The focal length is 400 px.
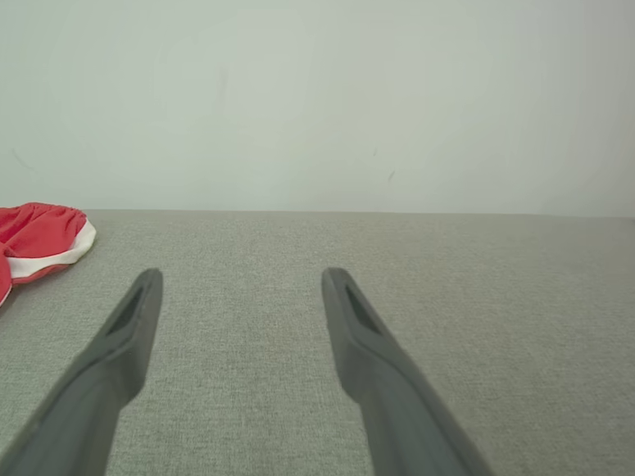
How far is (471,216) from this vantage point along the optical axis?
53.6 cm

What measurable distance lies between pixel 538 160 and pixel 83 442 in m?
0.78

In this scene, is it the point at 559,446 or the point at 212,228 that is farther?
the point at 212,228

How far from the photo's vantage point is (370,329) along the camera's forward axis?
0.09 meters

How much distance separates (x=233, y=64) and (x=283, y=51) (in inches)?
2.83

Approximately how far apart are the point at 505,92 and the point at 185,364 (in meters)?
0.62

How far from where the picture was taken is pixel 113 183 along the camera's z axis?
1.950ft

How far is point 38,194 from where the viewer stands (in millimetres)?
575

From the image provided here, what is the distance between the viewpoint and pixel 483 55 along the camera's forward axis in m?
0.63

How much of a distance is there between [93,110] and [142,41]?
122 millimetres

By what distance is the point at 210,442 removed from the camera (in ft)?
0.64

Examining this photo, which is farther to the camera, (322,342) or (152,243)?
(152,243)

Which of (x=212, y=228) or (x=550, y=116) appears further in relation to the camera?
(x=550, y=116)

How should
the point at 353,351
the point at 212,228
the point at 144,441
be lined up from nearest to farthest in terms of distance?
the point at 353,351, the point at 144,441, the point at 212,228

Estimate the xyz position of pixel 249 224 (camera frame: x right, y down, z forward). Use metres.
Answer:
(-0.073, -0.015, 0.431)

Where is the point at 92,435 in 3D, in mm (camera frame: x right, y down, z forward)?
(-38, 34, 60)

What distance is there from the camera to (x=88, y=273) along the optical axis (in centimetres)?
31.2

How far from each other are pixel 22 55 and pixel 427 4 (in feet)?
1.85

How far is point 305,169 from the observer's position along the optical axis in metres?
0.65

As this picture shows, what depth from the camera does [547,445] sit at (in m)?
0.23

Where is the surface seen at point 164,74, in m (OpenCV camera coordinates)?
(-0.216, -0.236, 0.552)

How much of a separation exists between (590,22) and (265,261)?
23.81 inches

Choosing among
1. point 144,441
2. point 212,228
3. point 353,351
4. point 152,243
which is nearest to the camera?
point 353,351
